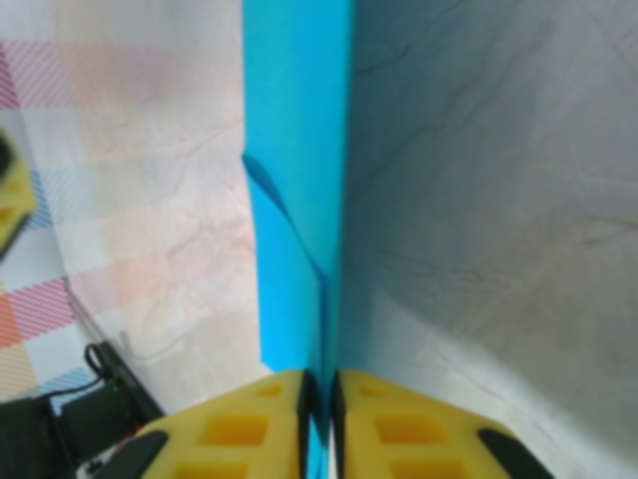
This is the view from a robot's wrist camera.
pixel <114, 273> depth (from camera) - 14.2 inches
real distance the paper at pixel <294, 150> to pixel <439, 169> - 1.9 inches
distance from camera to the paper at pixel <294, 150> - 4.8 inches
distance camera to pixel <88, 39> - 9.7 inches
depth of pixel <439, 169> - 3.6 inches
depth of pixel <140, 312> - 13.0 inches
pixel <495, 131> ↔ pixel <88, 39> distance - 10.5 inches
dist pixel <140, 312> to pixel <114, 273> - 2.3 inches
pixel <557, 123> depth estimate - 2.8 inches
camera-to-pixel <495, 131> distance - 3.2 inches
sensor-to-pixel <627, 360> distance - 2.9 inches
